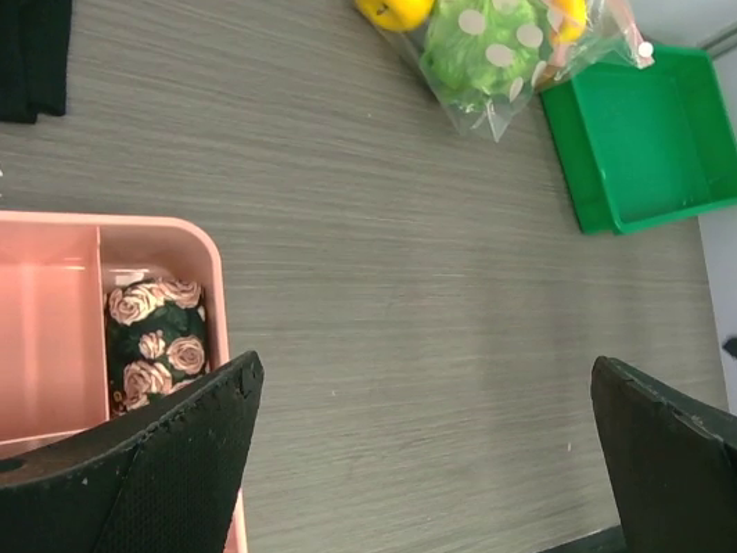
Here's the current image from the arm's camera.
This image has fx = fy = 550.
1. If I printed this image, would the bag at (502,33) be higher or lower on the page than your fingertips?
higher
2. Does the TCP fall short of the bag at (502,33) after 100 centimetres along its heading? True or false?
false
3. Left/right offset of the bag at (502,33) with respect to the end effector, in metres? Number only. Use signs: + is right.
0.061
